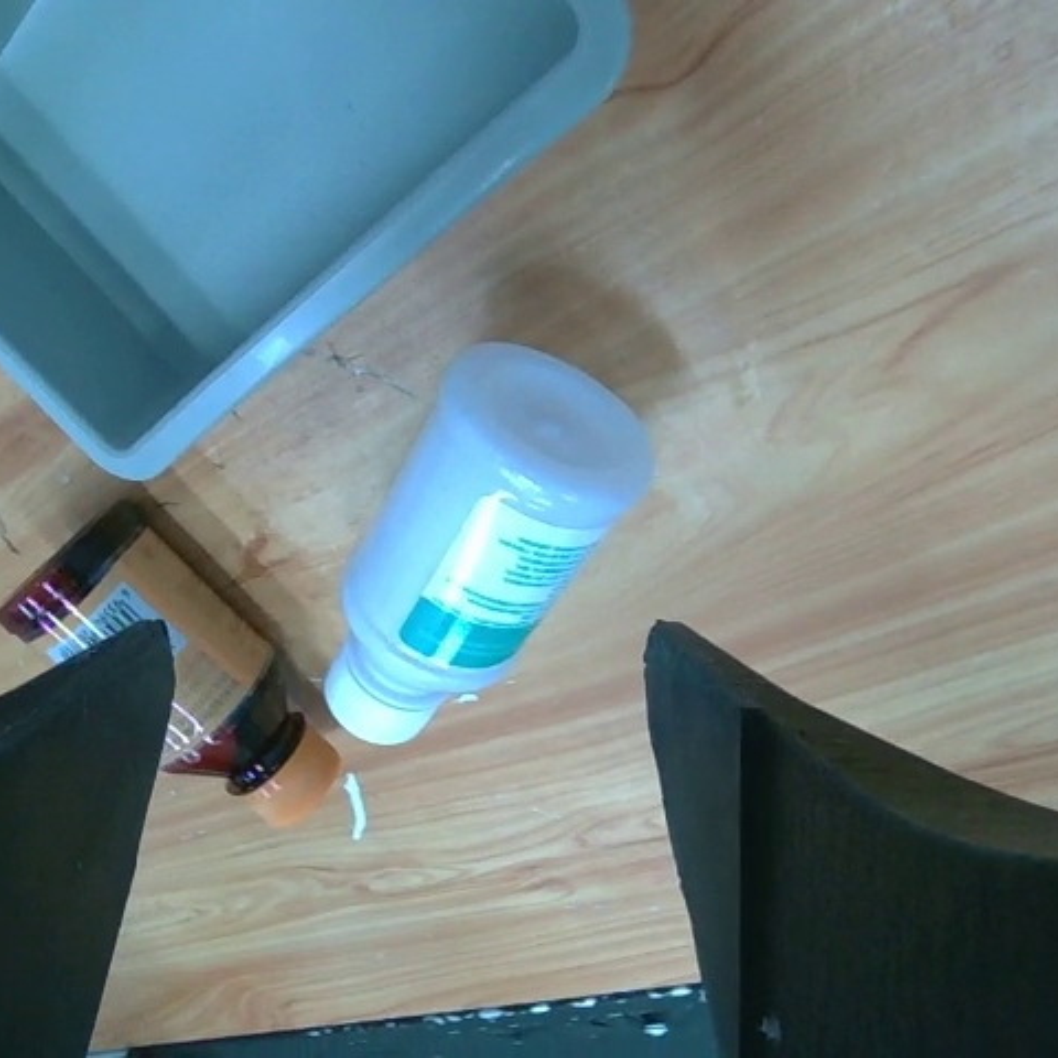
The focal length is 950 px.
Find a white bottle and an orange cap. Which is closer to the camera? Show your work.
White bottle: pixel (490, 541), depth: about 18.1 cm
Orange cap: pixel (296, 779), depth: about 26.4 cm
Depths: 18.1 < 26.4
Answer: white bottle
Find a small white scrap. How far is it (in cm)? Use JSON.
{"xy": [355, 805], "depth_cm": 31.4}
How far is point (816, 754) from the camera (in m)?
0.091
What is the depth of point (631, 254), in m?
0.188
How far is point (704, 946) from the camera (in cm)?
11.8
